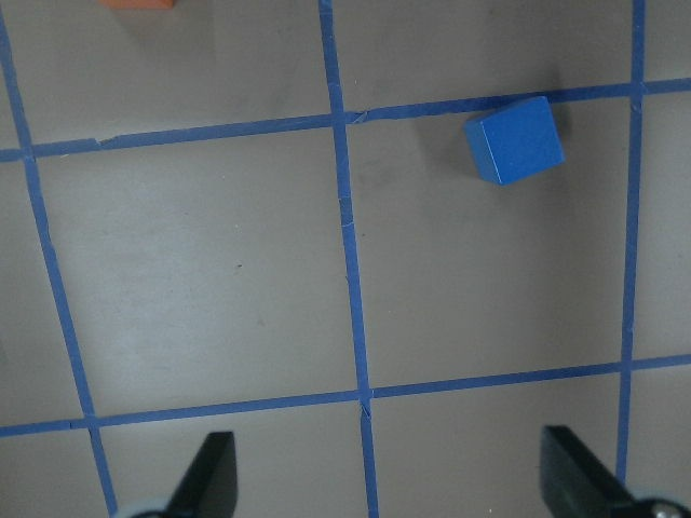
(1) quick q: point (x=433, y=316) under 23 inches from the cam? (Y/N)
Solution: Y
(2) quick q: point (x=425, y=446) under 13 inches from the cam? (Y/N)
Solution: N
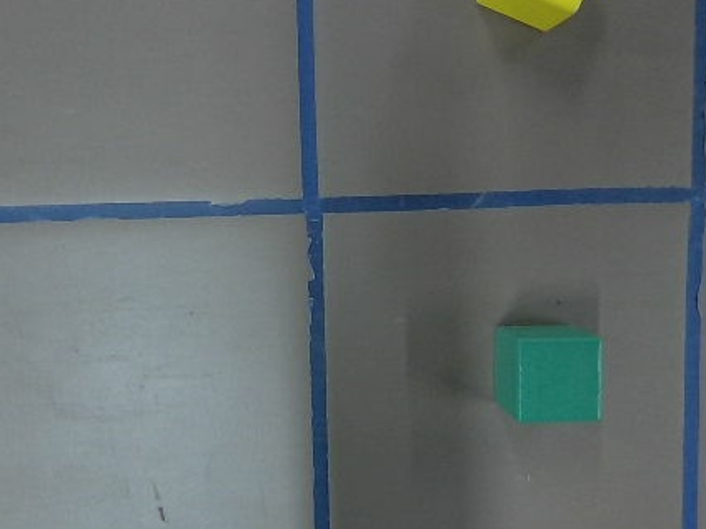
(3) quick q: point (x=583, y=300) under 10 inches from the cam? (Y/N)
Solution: N
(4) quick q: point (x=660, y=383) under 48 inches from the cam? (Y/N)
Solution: Y
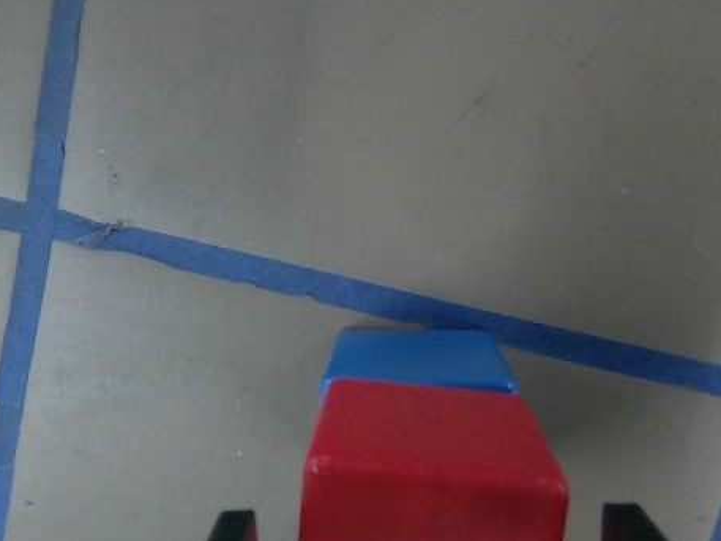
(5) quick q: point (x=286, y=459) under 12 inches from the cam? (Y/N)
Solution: Y
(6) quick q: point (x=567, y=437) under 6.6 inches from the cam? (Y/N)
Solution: N
